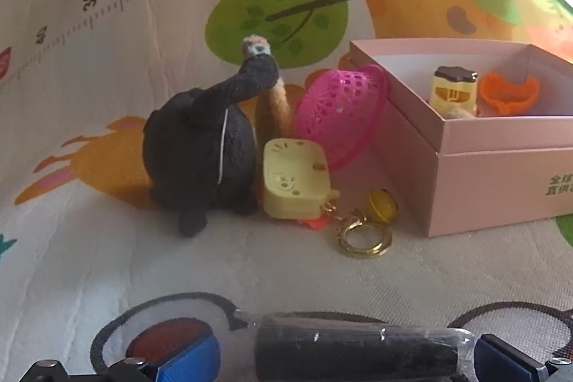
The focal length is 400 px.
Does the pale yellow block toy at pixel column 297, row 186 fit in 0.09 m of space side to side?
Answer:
yes
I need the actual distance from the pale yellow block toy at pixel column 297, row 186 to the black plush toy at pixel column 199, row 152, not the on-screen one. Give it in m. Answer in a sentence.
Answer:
The Euclidean distance from the pale yellow block toy at pixel column 297, row 186 to the black plush toy at pixel column 199, row 152 measures 0.056 m.
